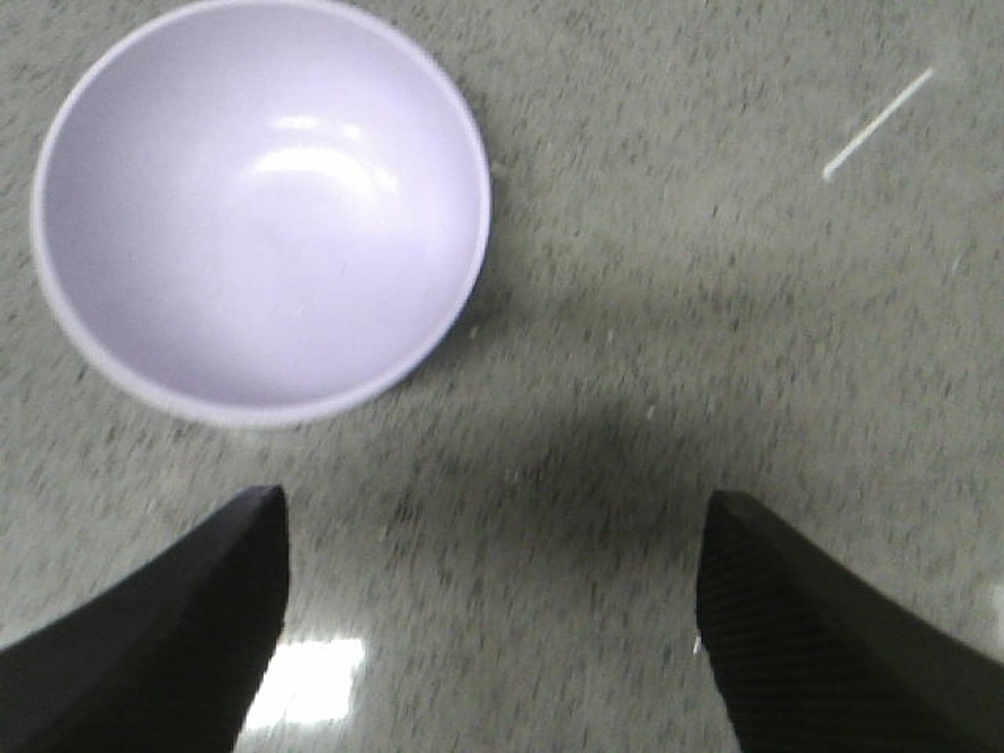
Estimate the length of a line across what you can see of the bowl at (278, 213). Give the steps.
Actual size: about 13.4 cm
Edges: (32, 213), (490, 213)
Size in the image = 490 - 32 = 458 px
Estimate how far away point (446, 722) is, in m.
0.264
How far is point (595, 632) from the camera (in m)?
0.275
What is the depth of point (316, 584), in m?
0.269
